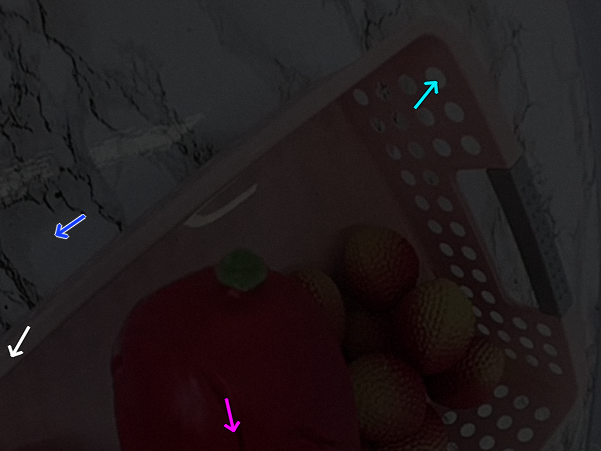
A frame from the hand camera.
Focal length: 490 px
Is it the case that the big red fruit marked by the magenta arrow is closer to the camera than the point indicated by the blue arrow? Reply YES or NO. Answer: YES
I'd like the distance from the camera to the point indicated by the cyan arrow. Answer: roughly 6.7 inches
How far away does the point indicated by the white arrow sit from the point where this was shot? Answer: roughly 4.1 inches
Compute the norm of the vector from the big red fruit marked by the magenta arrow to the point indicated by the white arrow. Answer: roughly 2.9 inches
